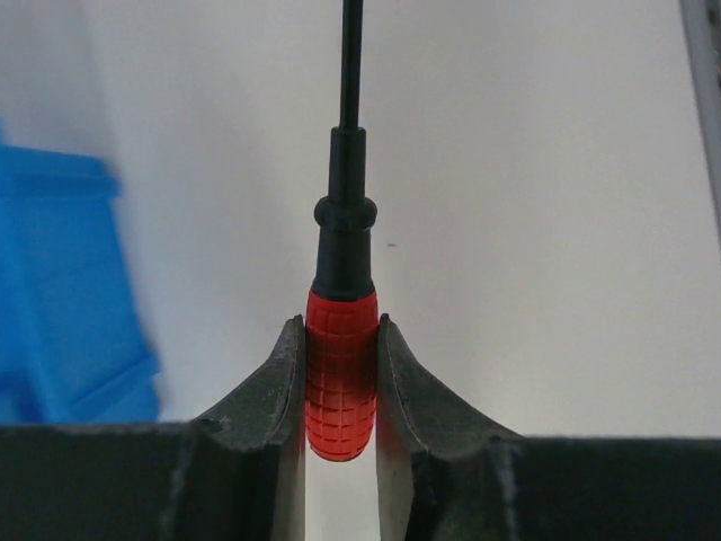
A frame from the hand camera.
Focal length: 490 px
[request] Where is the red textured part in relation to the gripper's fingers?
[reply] The red textured part is between the two gripper fingers.
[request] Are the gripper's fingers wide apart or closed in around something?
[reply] Closed in around something
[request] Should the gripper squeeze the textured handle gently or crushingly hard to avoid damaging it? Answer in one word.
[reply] Gently
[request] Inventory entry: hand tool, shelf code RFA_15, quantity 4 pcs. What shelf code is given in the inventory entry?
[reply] RFA_15
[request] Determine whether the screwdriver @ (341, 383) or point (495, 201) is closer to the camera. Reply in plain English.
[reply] It looks like the screwdriver @ (341, 383) is nearer.
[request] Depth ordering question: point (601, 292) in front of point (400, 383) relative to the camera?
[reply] no
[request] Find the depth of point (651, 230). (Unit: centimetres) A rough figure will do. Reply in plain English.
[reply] I'd say 33 cm.
